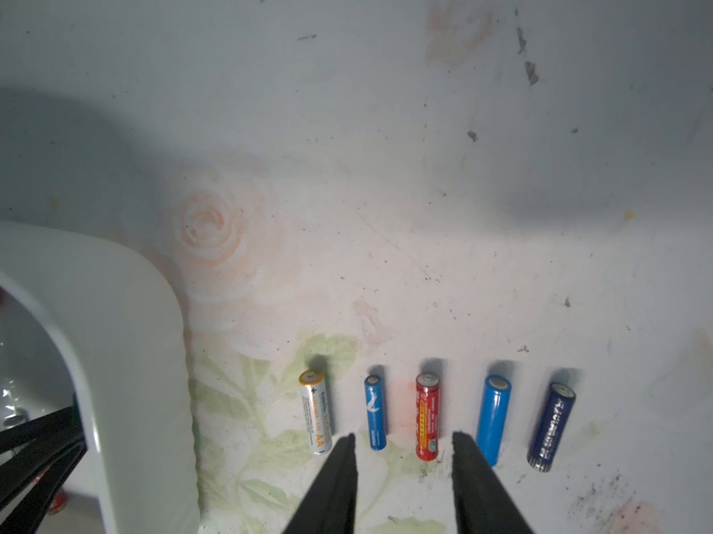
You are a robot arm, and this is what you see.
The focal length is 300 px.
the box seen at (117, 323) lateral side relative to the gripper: Left
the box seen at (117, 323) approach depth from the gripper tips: 2 inches
